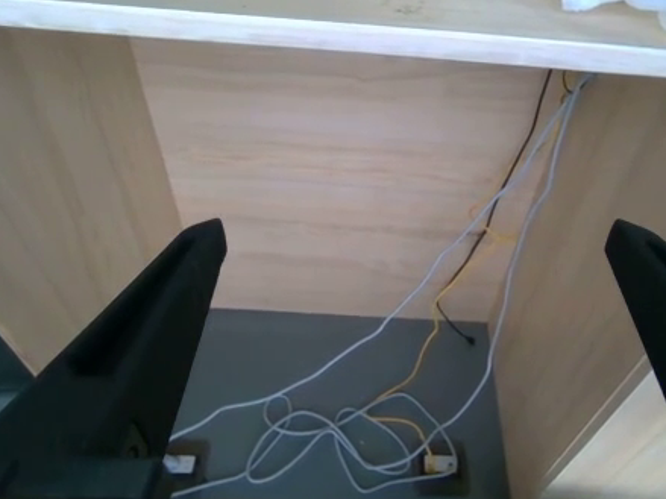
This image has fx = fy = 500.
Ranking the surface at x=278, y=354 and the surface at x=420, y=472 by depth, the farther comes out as the surface at x=278, y=354.
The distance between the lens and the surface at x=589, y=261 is 77 centimetres.
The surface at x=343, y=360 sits 127 centimetres from the camera.
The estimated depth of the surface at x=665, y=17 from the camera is 30 centimetres.
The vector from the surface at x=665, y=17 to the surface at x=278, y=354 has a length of 113 centimetres.
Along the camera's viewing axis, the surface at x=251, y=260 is 125 centimetres out.
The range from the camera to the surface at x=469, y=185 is 102 centimetres.
